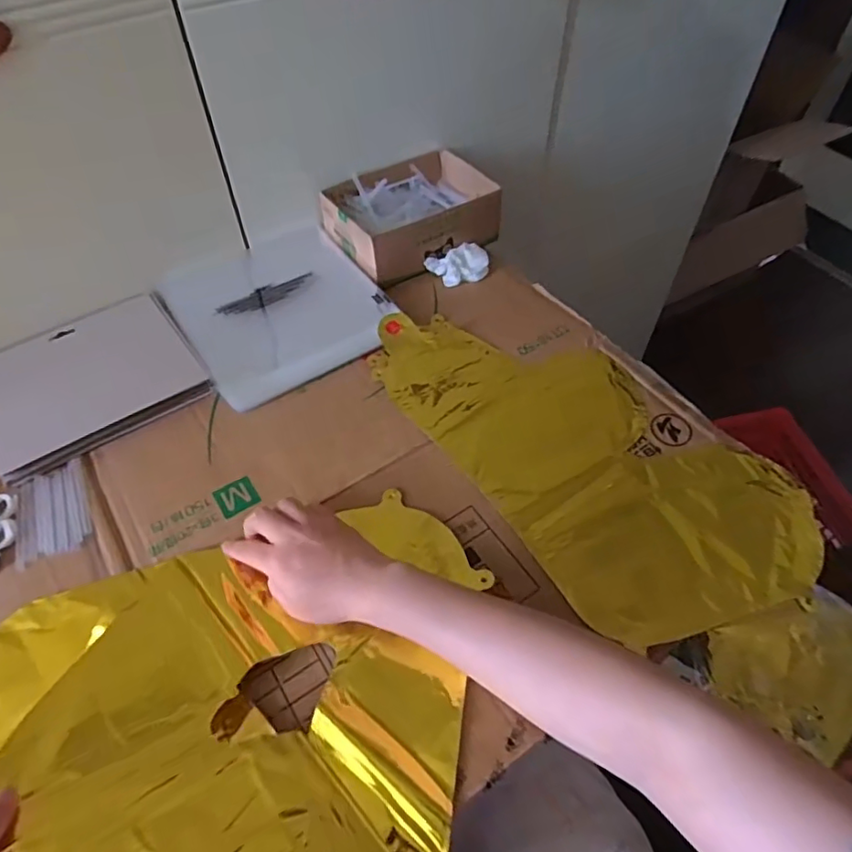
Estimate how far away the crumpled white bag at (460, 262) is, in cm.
68.5
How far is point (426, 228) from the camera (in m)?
0.68
